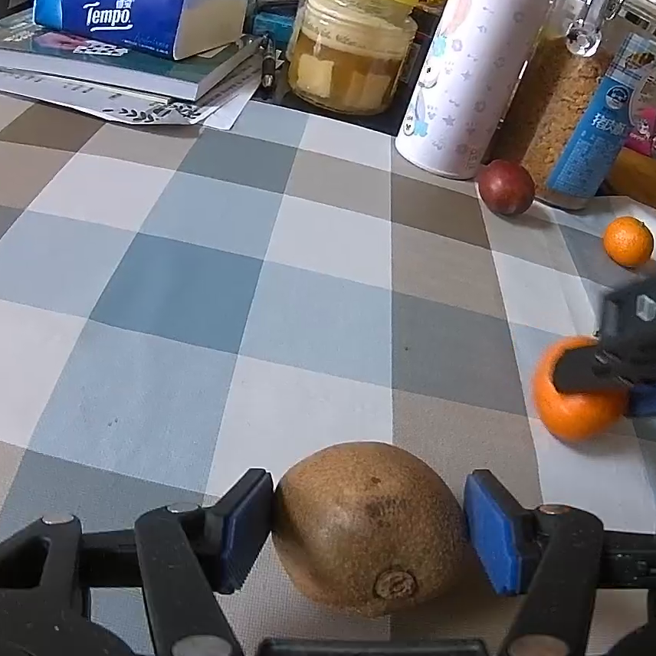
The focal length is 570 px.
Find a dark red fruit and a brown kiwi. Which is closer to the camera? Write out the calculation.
Dark red fruit: at (505, 187), depth ≈ 35.4 cm
Brown kiwi: at (369, 528), depth ≈ 13.0 cm
Compare the depths: 13.0 < 35.4
Answer: brown kiwi
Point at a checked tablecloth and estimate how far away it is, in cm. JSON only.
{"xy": [124, 309], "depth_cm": 21.8}
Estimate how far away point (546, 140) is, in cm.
37.8
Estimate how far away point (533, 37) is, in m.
0.325
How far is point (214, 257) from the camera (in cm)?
25.6
